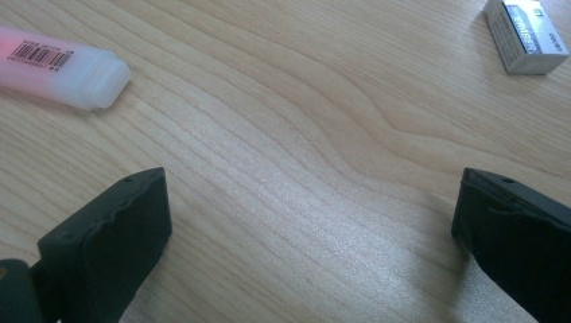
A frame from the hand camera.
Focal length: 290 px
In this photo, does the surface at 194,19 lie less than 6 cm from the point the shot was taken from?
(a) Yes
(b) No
b

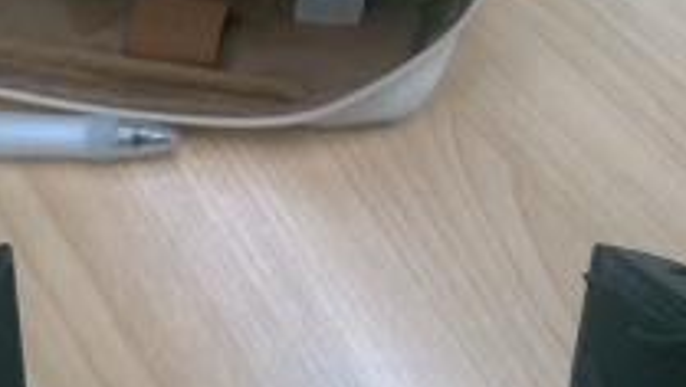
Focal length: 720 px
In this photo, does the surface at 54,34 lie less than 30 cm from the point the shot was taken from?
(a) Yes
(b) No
a

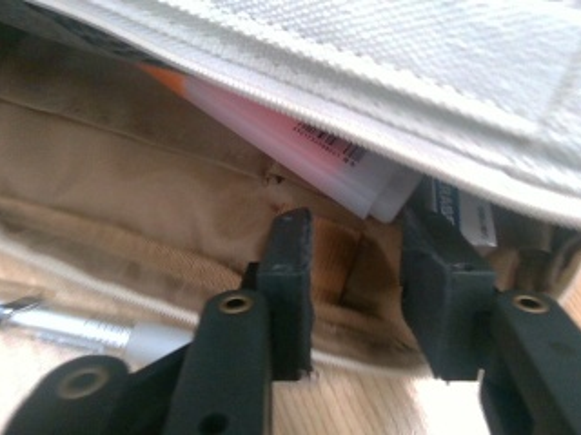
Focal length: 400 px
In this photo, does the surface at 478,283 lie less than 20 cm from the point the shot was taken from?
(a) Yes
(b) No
a

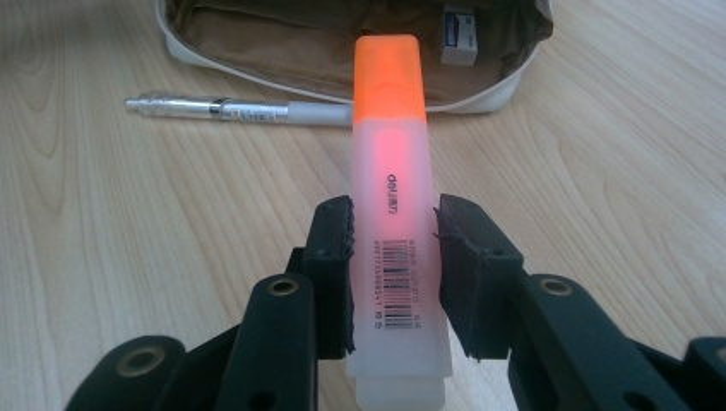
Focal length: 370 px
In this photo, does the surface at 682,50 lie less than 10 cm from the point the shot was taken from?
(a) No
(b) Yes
a

